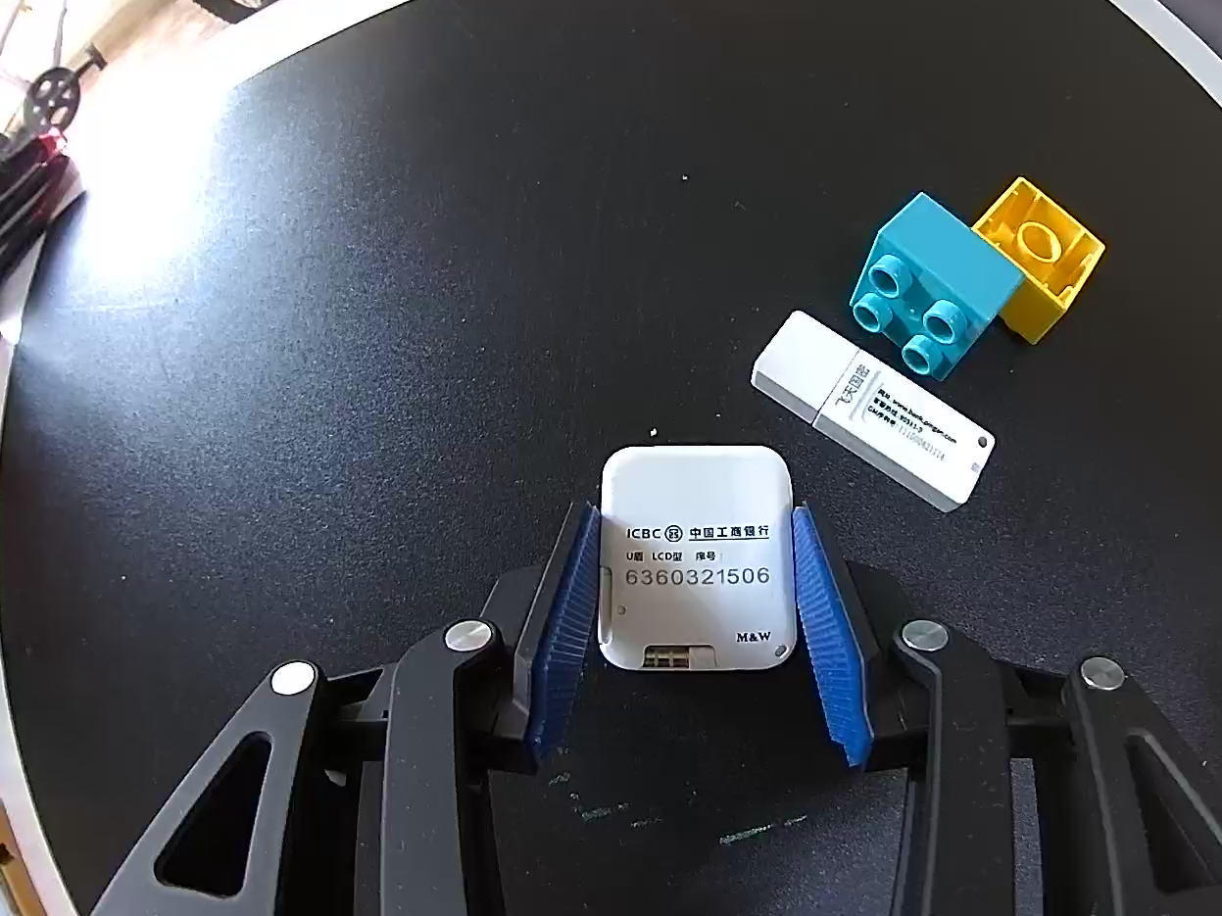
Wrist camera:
The photo shows the white square ICBC bank token located at (696, 554), relative to the teal toy brick located at (931, 287), on the left.
the on-screen vertical direction for getting the yellow toy brick located at (1041, 258) to the white square ICBC bank token located at (696, 554) is down
Which way the white square ICBC bank token located at (696, 554) moves to reach the yellow toy brick located at (1041, 258), left or right in the image: right.
Along the image's vertical axis, the white square ICBC bank token located at (696, 554) is displaced from the white USB stick located at (872, 409) in this direction: down.
